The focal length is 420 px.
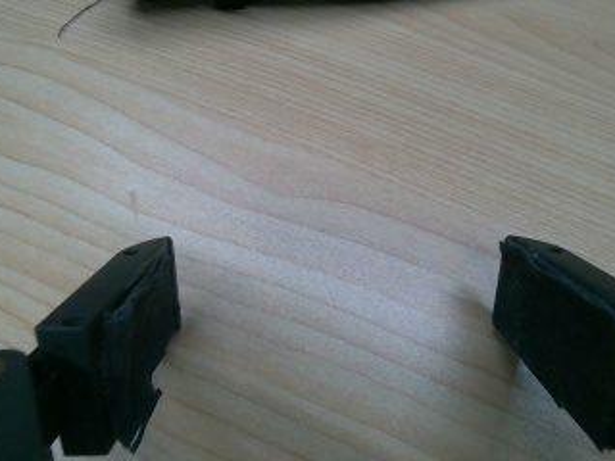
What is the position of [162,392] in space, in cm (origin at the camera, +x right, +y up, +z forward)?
(-3.3, -3.7, 9.4)

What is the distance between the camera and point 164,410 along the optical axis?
93 millimetres

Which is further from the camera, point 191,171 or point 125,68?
point 125,68

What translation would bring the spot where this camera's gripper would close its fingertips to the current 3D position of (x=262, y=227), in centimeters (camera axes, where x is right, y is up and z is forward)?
(-2.0, 0.7, 0.4)

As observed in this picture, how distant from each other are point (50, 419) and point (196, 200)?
0.073 meters

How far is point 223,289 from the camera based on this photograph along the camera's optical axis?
107 millimetres

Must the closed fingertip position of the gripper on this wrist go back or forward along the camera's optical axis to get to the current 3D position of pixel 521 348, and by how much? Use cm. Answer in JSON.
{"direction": "back", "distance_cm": 2.6}

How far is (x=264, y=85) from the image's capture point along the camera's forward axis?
143mm

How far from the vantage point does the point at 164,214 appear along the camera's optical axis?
117 millimetres

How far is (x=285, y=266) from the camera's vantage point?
11.1 cm

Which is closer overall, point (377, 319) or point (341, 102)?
point (377, 319)

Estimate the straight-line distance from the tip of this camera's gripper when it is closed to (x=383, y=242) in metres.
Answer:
0.014

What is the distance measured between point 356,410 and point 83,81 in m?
0.136

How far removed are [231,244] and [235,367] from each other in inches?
1.28

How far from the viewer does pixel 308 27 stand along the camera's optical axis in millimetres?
159

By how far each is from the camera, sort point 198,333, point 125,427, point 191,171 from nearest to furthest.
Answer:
point 125,427
point 198,333
point 191,171

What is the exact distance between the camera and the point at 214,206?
0.391ft

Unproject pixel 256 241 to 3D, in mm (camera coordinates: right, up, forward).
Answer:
(-14, -3, 114)

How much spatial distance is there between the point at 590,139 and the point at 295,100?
0.319 feet

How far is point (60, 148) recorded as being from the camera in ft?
0.419

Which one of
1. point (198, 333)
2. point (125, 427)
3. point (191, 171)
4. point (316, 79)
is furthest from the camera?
point (316, 79)

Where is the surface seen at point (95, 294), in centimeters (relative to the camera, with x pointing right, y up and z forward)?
(-3.3, -1.0, 6.4)

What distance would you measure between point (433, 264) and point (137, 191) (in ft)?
0.283

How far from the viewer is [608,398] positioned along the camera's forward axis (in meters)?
0.063

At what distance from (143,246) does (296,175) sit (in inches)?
2.18

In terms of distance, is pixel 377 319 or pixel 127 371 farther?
pixel 377 319

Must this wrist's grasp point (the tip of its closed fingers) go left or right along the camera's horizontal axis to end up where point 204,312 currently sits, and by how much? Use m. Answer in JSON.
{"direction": "left", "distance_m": 0.033}
